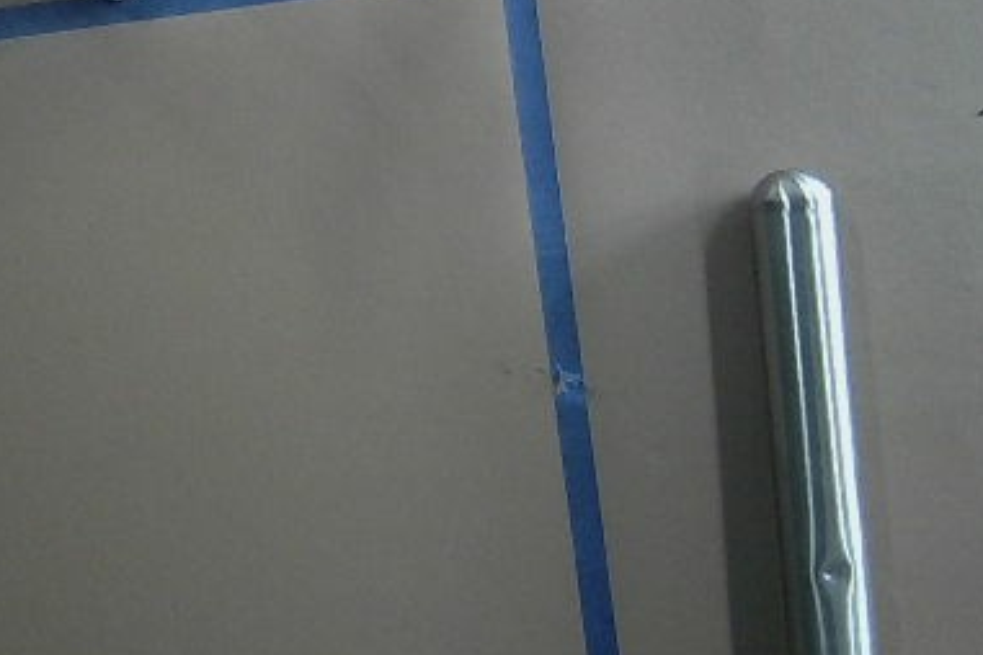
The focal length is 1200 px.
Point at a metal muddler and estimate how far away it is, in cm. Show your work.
Pixel: (795, 220)
Opposite edges: (781, 492), (858, 487)
Apparent span = sqrt((858 - 781)^2 + (492 - 487)^2) = 77 px
Actual span: about 2.2 cm
Distance from the camera = focal length * actual span / apparent span = 1200 * 2.2 / 77 = 34.3 cm
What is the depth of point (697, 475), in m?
0.37
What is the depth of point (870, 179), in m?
0.37
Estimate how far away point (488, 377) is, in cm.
37.2
